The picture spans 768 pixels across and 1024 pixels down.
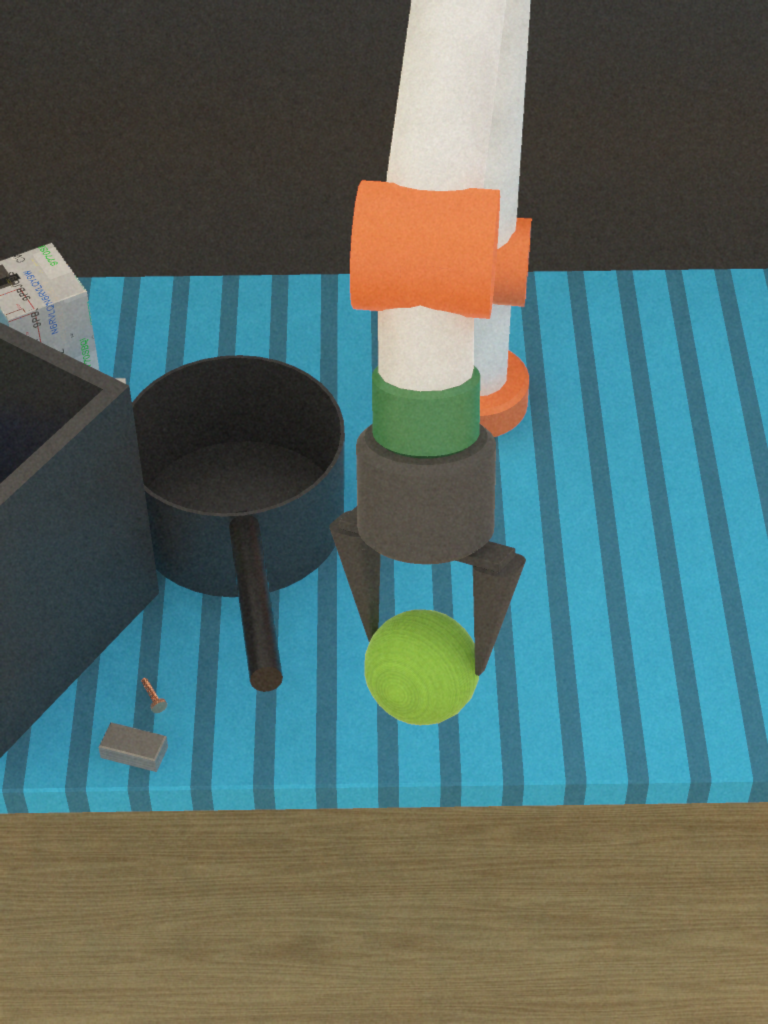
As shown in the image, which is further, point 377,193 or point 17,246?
point 17,246

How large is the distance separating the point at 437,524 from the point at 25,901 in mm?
1271

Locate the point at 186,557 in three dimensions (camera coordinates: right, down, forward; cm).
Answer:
(-14.8, 3.4, 142.1)

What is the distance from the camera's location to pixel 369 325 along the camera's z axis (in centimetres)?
165.1

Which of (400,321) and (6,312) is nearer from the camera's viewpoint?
(400,321)

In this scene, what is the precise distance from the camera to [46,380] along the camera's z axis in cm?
131.9

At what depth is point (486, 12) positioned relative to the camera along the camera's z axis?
1.021 m

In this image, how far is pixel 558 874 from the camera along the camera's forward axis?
2.171 meters

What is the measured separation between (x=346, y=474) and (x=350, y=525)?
0.437 m

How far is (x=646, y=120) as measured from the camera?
1831 millimetres

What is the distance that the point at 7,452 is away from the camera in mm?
1418

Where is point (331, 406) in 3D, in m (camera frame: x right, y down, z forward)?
(-0.040, -0.081, 1.458)

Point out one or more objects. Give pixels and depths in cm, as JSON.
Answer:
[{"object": "bolt", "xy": [157, 702], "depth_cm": 136.6}, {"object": "box", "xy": [47, 303], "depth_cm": 153.1}]

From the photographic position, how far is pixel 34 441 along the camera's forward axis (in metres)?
1.384

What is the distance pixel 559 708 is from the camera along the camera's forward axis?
1375mm

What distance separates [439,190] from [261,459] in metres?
0.583

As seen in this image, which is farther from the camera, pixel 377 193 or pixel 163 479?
pixel 163 479

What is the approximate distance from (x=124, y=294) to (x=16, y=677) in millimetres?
473
